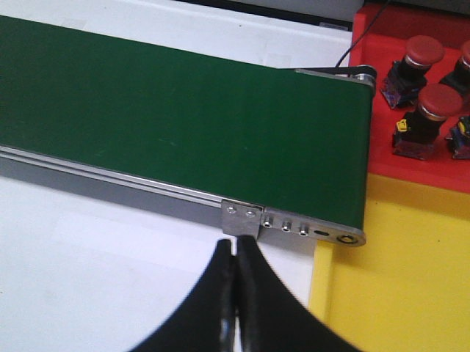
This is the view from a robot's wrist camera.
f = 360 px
Of two statements, 'the yellow tray seen at x=393, y=293 is left of the centre' and 'the yellow tray seen at x=393, y=293 is right of the centre', which is true, the second or the first?
(A) the second
(B) the first
A
Splitting the image down the middle, would the right piece hold more or less of the red tray seen at x=382, y=47 than the left piece?
(A) less
(B) more
B
If the robot shifts sideways to the camera's left, does it go away from or toward the red button seen at x=424, y=50?
(A) away from
(B) toward
A
